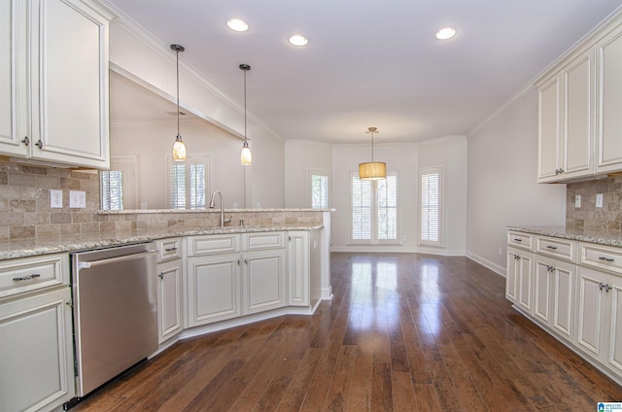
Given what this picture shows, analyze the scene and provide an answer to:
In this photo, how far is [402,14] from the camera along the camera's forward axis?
2373 mm

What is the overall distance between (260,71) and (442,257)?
518 cm

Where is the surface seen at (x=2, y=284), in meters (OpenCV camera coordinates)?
(-1.42, 0.36, 1.42)

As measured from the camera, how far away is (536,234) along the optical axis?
284 centimetres

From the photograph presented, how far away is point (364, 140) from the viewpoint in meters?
7.09

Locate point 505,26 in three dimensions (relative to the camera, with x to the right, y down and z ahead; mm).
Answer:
(1606, -1477, 2539)

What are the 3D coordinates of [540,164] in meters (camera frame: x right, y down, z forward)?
(2.45, -0.44, 3.29)

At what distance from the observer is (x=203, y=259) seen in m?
2.71

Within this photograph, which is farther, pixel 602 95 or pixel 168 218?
pixel 168 218

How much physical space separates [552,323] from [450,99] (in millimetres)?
3035

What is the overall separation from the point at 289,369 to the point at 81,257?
149cm

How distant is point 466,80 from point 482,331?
110 inches

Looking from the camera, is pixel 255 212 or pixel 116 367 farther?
pixel 255 212

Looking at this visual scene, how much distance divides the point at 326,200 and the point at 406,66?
4.51m

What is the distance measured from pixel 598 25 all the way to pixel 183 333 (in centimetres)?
433

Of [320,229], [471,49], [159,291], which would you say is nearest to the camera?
[159,291]

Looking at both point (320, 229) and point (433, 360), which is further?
point (320, 229)

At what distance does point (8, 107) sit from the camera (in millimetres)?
1648

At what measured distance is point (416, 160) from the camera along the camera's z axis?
7.41m

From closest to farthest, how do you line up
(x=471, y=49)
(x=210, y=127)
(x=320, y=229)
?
(x=471, y=49), (x=320, y=229), (x=210, y=127)

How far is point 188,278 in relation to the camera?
2.64 meters

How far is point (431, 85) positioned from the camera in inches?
149

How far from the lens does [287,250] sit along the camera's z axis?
10.5 feet
